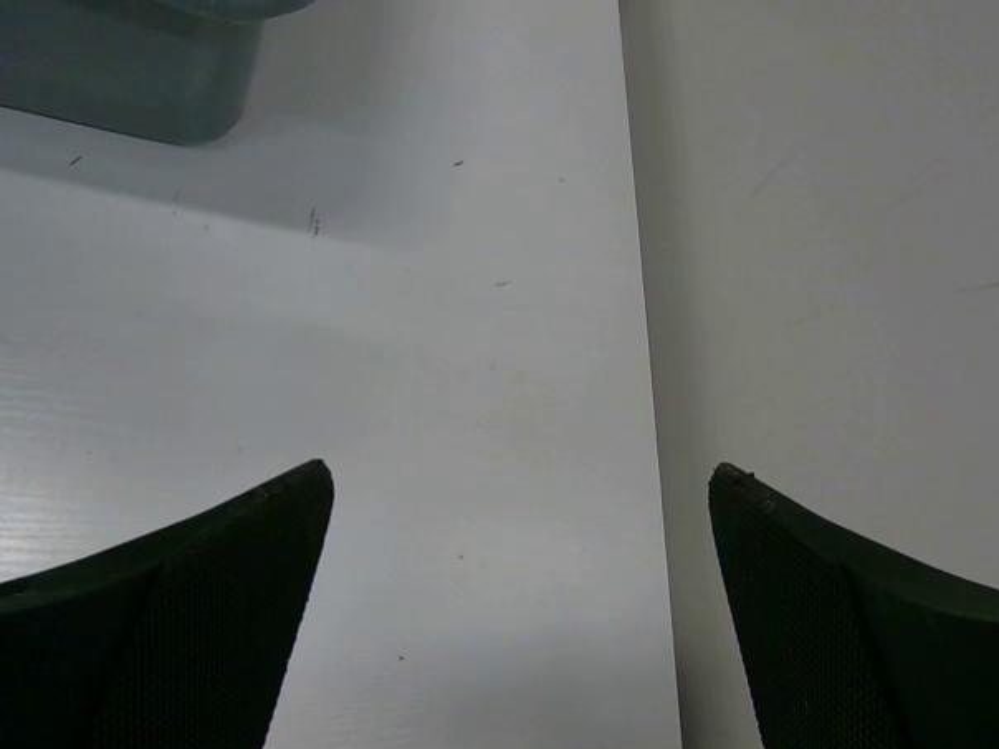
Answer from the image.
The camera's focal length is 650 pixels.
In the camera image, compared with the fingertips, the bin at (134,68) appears higher.
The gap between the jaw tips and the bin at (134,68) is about 28 centimeters.
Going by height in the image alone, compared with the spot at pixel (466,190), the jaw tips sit lower.
